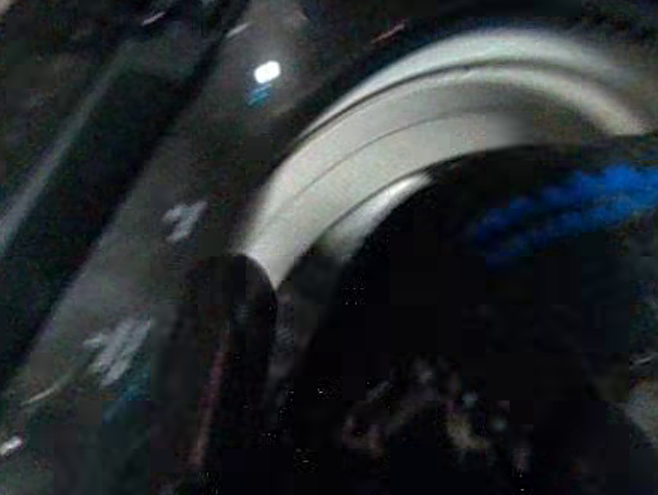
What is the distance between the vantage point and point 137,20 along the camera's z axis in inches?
14.78

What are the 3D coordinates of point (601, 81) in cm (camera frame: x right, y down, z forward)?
(16.9, -10.3, 38.3)

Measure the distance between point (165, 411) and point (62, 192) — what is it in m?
0.338

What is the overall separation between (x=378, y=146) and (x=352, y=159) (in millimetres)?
22

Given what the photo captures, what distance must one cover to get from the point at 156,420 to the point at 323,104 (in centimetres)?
39.4

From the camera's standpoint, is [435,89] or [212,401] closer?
[212,401]

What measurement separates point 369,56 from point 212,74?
0.111 metres

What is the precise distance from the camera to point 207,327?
7.7 centimetres

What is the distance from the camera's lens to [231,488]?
7.0cm

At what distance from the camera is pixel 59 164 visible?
36.7 cm

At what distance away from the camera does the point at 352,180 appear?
488 mm

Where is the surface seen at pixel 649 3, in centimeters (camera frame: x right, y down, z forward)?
(16.9, -12.9, 32.5)

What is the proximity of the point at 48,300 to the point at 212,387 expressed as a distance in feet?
1.132

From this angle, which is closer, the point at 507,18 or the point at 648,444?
the point at 648,444

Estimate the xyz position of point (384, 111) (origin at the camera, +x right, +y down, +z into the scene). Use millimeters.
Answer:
(42, -104, 467)

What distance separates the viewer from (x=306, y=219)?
19.32 inches

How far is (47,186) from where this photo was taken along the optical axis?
1.198ft

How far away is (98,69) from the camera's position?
14.66 inches

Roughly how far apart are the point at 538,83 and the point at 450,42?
2.57 inches

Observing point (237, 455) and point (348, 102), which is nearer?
point (237, 455)

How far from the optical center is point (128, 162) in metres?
0.388
